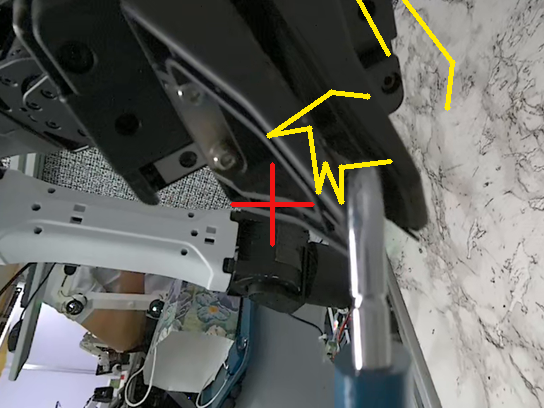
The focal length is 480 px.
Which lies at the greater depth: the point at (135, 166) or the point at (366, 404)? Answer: point at (135, 166)
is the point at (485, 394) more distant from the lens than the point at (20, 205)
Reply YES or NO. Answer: NO
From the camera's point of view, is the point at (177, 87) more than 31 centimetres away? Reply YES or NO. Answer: NO
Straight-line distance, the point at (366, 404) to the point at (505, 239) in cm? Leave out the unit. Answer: 29.3
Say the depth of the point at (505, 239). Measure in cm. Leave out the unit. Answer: 31.8
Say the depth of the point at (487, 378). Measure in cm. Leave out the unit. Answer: 30.5
